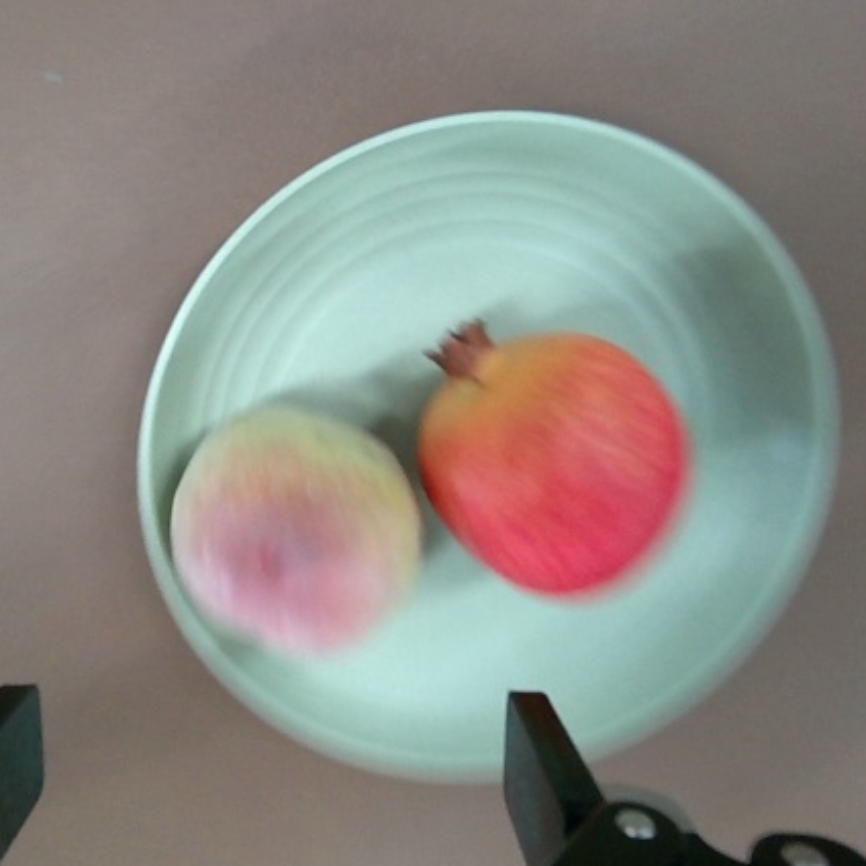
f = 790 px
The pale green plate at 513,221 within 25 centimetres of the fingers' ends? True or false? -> true
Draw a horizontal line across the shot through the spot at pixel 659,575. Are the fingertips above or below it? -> below
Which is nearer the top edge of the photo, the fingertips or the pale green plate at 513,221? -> the pale green plate at 513,221
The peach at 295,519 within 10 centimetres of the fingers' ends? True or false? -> true
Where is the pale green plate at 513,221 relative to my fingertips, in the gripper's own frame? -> right 7.0 centimetres, up 11.2 centimetres, forward 10.5 centimetres
